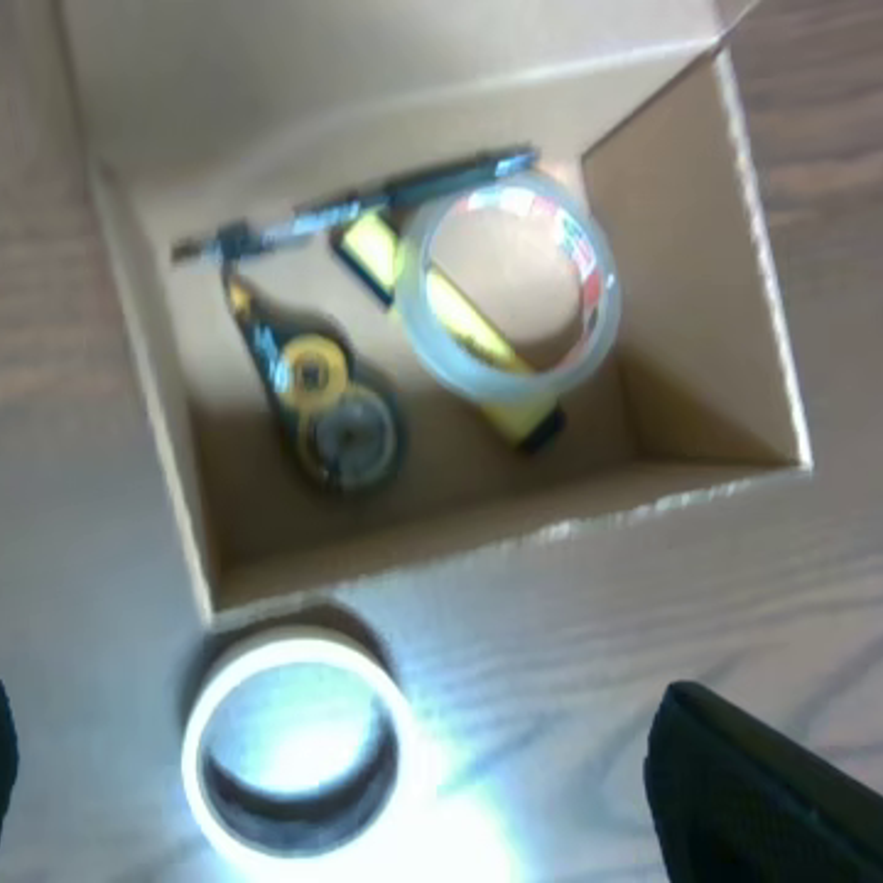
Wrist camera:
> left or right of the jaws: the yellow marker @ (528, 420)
Right
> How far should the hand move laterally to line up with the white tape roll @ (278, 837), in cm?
Left: 1.8 centimetres
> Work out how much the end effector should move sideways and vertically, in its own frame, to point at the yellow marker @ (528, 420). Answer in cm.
Right: 8.1 centimetres, then down: 6.0 centimetres
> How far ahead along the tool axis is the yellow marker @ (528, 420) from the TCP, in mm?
219 millimetres
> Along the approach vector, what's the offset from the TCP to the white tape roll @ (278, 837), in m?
0.145 metres
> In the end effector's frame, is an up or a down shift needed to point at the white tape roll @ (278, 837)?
Down
